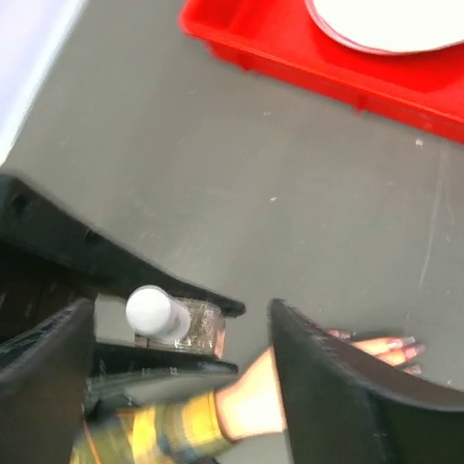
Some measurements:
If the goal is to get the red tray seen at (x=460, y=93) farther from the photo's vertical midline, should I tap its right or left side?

left

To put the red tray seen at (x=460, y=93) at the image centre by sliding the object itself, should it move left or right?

left

